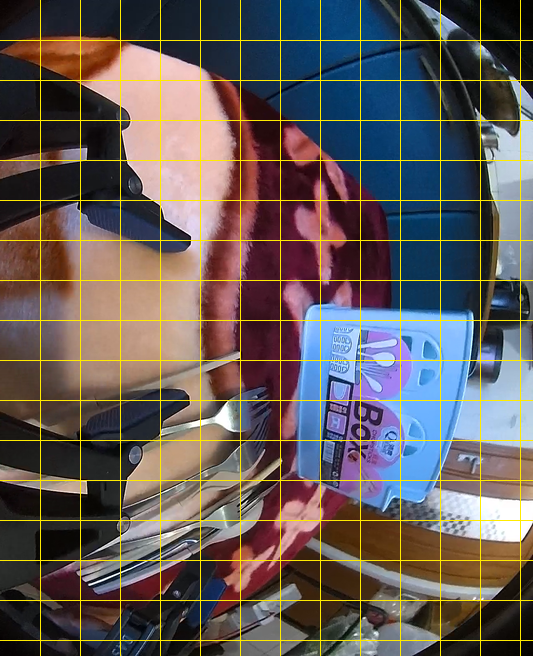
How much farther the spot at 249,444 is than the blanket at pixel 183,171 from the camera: 35 mm.
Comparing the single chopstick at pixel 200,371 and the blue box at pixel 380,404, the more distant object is the blue box.
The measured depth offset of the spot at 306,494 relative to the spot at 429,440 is 115 mm.
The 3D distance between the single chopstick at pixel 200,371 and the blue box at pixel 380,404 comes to 134 mm.
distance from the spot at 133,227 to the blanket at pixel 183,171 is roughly 54 mm
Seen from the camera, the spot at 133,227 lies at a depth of 84 mm.
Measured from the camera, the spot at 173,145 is 106 mm away.
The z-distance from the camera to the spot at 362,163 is 441 mm.
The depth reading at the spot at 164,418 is 92 mm.
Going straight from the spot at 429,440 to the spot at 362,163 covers 546 mm.
